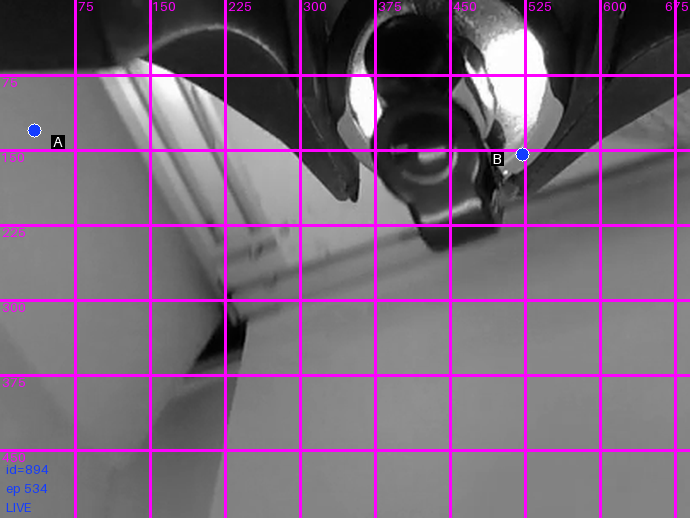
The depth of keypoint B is 107 millimetres.
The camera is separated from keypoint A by 441 millimetres.
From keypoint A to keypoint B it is 406 millimetres.
